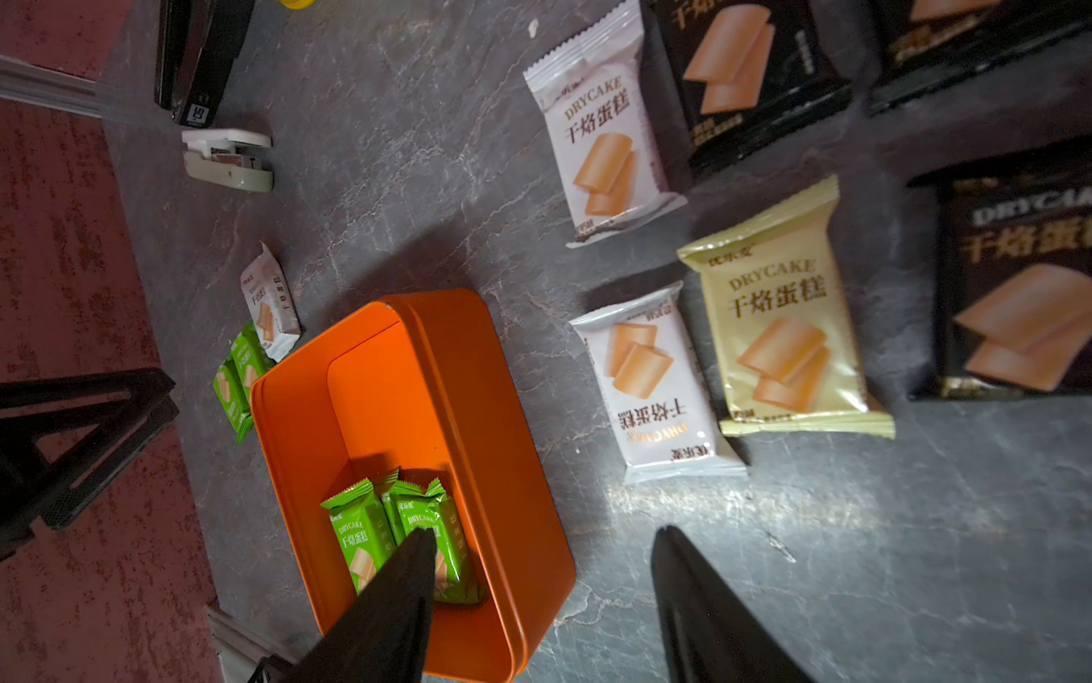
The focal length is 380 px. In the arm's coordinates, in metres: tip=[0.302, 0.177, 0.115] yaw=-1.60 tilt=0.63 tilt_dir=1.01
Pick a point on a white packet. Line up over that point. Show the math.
White packet: at (635, 335)
Where the gripper would land: (652, 426)
Gap right in the picture: about -0.009 m
Gap up in the picture: about 0.038 m
Picture right, in the arm's axes = (cos(yaw), sin(yaw)) = (cos(-1.60), sin(-1.60)) = (-0.029, -1.000)
Picture up, in the arm's axes = (-sin(yaw), cos(yaw)) = (1.000, -0.029)
Move = gap right * picture right + gap up * picture up = -0.009 * (-0.029, -1.000) + 0.038 * (1.000, -0.029) = (0.038, 0.008) m
Goal = tip + move = (0.302, 0.177) + (0.038, 0.008) = (0.340, 0.185) m
Length of the move = sqrt(0.038^2 + 0.008^2) = 0.039 m
Lined up to begin with (within 0.02 m)? 0.039 >= 0.02, so no
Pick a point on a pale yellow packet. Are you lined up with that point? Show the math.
Pale yellow packet: at (771, 280)
Where the gripper would land: (652, 426)
Gap right in the picture: about 0.041 m
Gap up in the picture: about 0.061 m
Picture right, in the arm's axes = (cos(yaw), sin(yaw)) = (cos(-1.60), sin(-1.60)) = (-0.029, -1.000)
Picture up, in the arm's axes = (-sin(yaw), cos(yaw)) = (1.000, -0.029)
Move = gap right * picture right + gap up * picture up = 0.041 * (-0.029, -1.000) + 0.061 * (1.000, -0.029) = (0.060, -0.043) m
Goal = tip + move = (0.302, 0.177) + (0.060, -0.043) = (0.362, 0.134) m
Length of the move = sqrt(0.060^2 + (-0.043)^2) = 0.074 m
Lined up (within 0.02 m)? 0.074 >= 0.02, so no
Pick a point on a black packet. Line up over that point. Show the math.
Black packet: at (805, 91)
Where the gripper would land: (652, 426)
Gap right in the picture: about 0.045 m
Gap up in the picture: about 0.121 m
Picture right, in the arm's axes = (cos(yaw), sin(yaw)) = (cos(-1.60), sin(-1.60)) = (-0.029, -1.000)
Picture up, in the arm's axes = (-sin(yaw), cos(yaw)) = (1.000, -0.029)
Move = gap right * picture right + gap up * picture up = 0.045 * (-0.029, -1.000) + 0.121 * (1.000, -0.029) = (0.120, -0.049) m
Goal = tip + move = (0.302, 0.177) + (0.120, -0.049) = (0.422, 0.128) m
Length of the move = sqrt(0.120^2 + (-0.049)^2) = 0.130 m
Lined up to begin with (within 0.02 m)? 0.130 >= 0.02, so no
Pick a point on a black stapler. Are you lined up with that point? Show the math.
Black stapler: at (202, 27)
Where the gripper would land: (652, 426)
Gap right in the picture: about -0.360 m
Gap up in the picture: about 0.241 m
Picture right, in the arm's axes = (cos(yaw), sin(yaw)) = (cos(-1.60), sin(-1.60)) = (-0.029, -1.000)
Picture up, in the arm's axes = (-sin(yaw), cos(yaw)) = (1.000, -0.029)
Move = gap right * picture right + gap up * picture up = -0.360 * (-0.029, -1.000) + 0.241 * (1.000, -0.029) = (0.251, 0.353) m
Goal = tip + move = (0.302, 0.177) + (0.251, 0.353) = (0.553, 0.530) m
Length of the move = sqrt(0.251^2 + 0.353^2) = 0.433 m
Lined up (within 0.02 m)? 0.433 >= 0.02, so no
